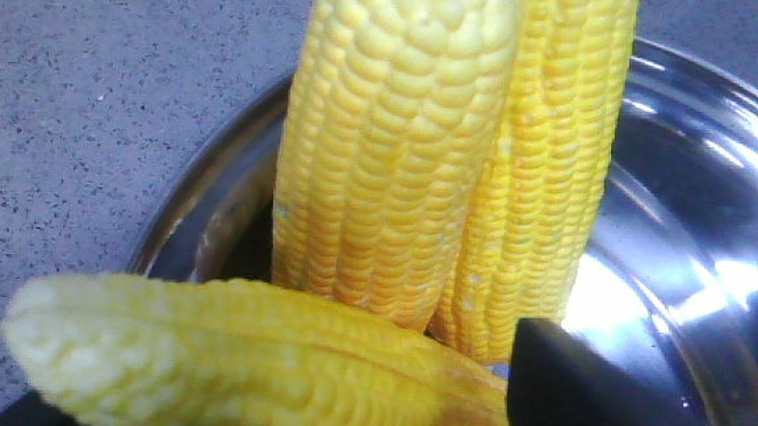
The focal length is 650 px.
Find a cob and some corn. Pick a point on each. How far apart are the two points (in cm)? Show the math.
Cob: pixel (292, 414), depth ~ 10.4 cm
Corn: pixel (403, 74), depth ~ 11.3 cm
Offset across the image ~ 5.9 cm
Depth offset = 11.3 - 10.4 = 0.9 cm
Total distance = sqrt(offset across the image**2 + depth offset**2) = sqrt(5.9**2 + 0.9**2) = 6.0 cm
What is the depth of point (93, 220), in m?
0.29
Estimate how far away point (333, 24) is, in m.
0.11
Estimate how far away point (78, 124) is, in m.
0.31
